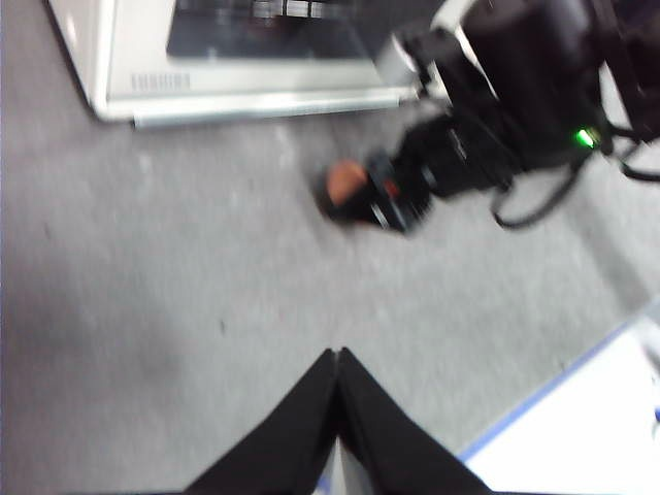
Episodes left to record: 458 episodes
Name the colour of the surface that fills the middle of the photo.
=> Grey
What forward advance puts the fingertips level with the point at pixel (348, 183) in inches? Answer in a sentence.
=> To be level with the point at pixel (348, 183), the gripper must still advance 10.6 in.
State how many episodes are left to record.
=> 458 episodes
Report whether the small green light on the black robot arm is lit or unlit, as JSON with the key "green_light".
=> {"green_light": "lit"}
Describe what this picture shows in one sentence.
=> A black robot arm reaches down to a small orange-brown object on a grey surface, near a pale Toshiba appliance with a dark window, with the dark tip of the camera's own gripper at the bottom edge.
